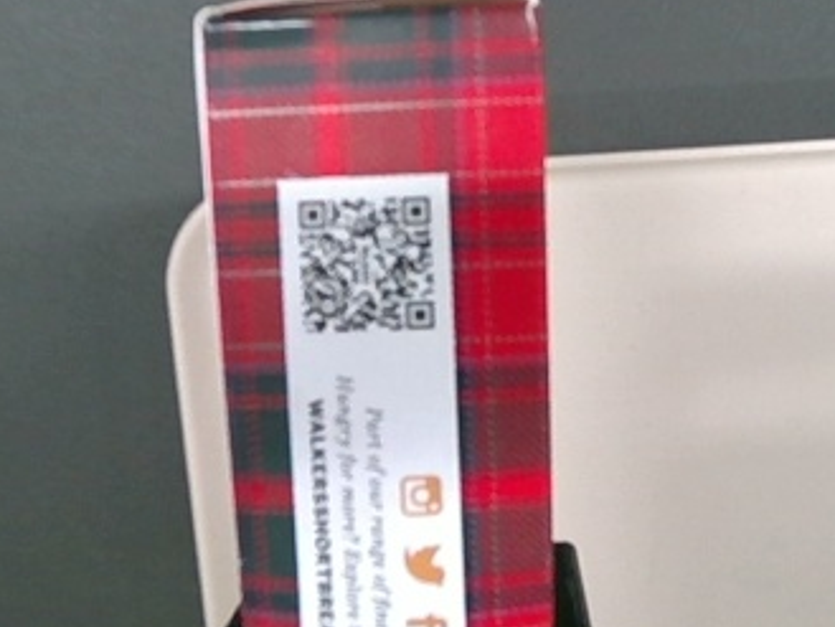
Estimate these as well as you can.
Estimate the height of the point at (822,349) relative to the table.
0 mm
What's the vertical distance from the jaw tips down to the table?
164 mm
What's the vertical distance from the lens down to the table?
319 mm
